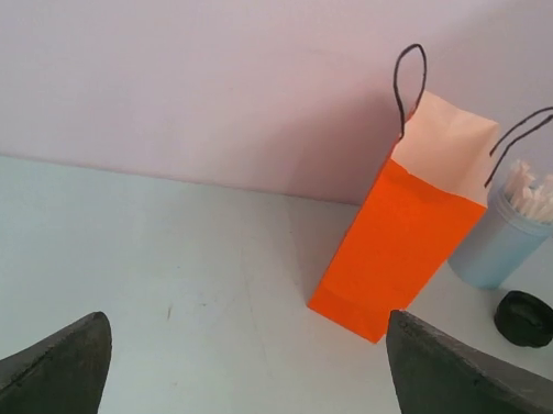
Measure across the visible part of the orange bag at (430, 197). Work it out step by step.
True size ≈ 32.7 cm
Edge pixels: (370, 339), (468, 112)
Apparent size = √((468 − 370)² + (339 − 112)²) = 247 px
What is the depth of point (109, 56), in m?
0.622
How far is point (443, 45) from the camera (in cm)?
65.3
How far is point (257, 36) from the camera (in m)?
0.620
